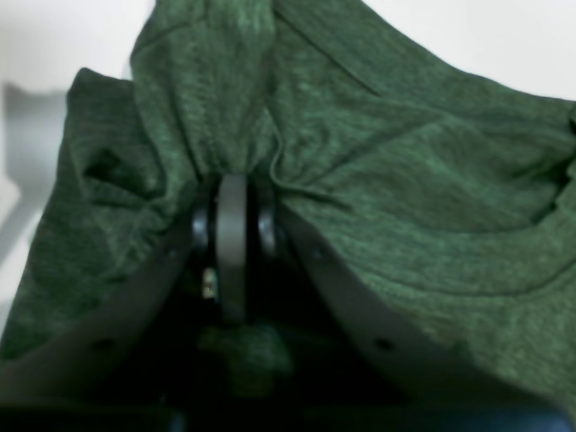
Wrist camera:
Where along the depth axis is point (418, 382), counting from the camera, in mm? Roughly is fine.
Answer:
Roughly 50 millimetres.
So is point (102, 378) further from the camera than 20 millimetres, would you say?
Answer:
yes
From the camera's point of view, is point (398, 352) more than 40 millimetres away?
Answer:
yes
